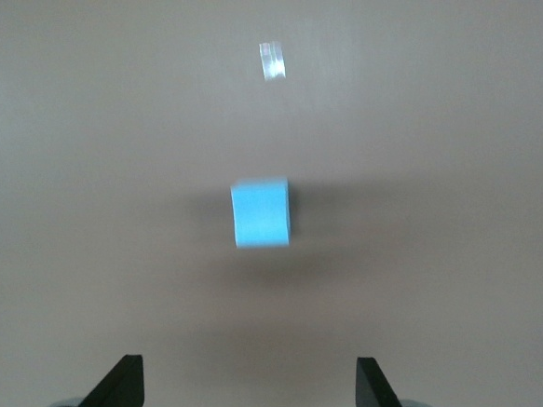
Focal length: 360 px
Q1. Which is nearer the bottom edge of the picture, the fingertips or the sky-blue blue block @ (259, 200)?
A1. the fingertips

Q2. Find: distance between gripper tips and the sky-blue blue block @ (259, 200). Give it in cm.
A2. about 23.6 cm

